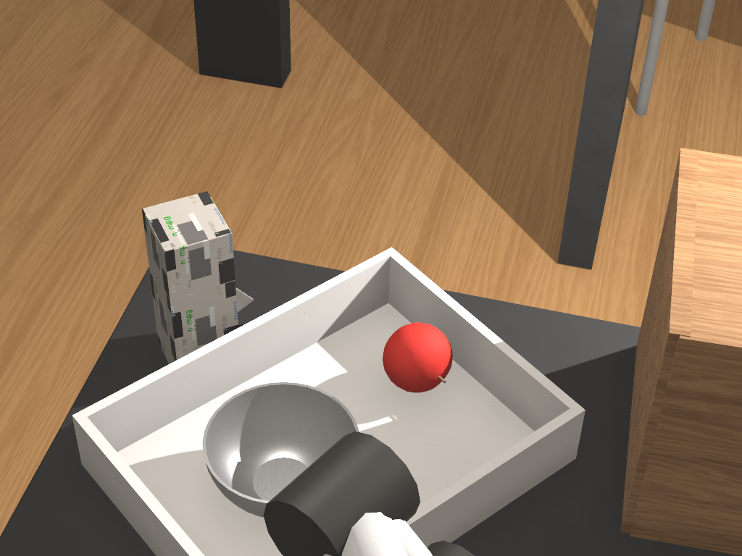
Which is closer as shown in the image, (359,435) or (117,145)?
(359,435)

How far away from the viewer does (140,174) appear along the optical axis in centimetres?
305.1

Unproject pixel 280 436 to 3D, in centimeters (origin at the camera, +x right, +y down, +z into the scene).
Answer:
(-9.2, 16.1, 138.7)

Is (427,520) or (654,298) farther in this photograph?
(654,298)

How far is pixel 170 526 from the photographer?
123.3 centimetres

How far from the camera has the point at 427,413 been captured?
4.697ft

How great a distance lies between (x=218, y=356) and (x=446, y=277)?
145.9 centimetres

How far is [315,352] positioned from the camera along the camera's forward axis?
149.3 centimetres

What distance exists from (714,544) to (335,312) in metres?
0.464

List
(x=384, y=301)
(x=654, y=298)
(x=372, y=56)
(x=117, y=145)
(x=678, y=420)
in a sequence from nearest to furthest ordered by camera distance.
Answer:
(x=678, y=420)
(x=654, y=298)
(x=384, y=301)
(x=117, y=145)
(x=372, y=56)

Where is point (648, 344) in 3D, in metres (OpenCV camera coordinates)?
(0.272, 0.065, 1.342)

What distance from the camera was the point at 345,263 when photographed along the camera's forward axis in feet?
9.354

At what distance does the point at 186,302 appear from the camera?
1379 millimetres

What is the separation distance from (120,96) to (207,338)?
76.67 inches

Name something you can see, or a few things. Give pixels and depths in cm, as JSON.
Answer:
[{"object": "box", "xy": [190, 274], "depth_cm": 135.6}]

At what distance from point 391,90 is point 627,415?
6.448ft

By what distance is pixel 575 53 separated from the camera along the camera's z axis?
3.432 metres

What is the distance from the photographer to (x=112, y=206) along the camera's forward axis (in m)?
2.969
